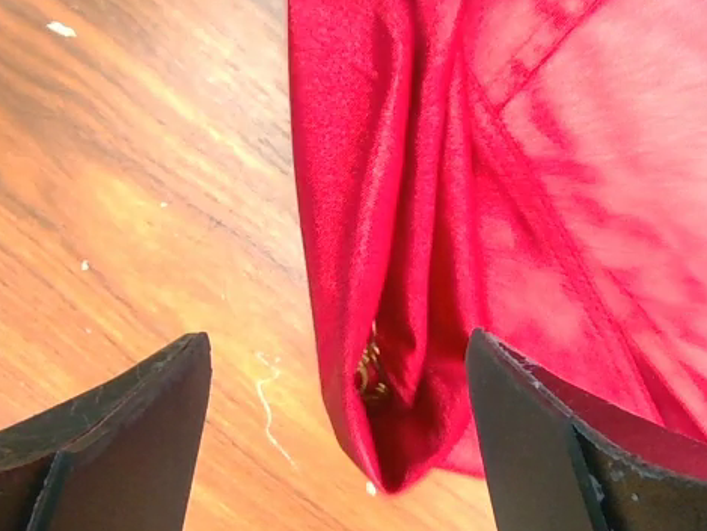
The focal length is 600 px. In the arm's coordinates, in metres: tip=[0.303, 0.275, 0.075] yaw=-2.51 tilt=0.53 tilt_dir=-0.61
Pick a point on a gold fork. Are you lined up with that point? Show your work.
Gold fork: pixel (373, 373)
Spot straight below the gripper: (361, 284)
Gap right in the picture ~ 0.002 m
Gap up in the picture ~ -0.043 m
Picture right, in the arm's axes = (cos(yaw), sin(yaw)) = (cos(-2.51), sin(-2.51)) = (-0.807, -0.590)
Picture up, in the arm's axes = (-sin(yaw), cos(yaw)) = (0.590, -0.807)
Move = gap right * picture right + gap up * picture up = 0.002 * (-0.807, -0.590) + (-0.043) * (0.590, -0.807) = (-0.027, 0.034) m
Goal = tip + move = (0.303, 0.275) + (-0.027, 0.034) = (0.276, 0.309) m
Length of the move = sqrt((-0.027)**2 + 0.034**2) = 0.043 m
Lined up (within 0.02 m)? 0.043 >= 0.02, so no
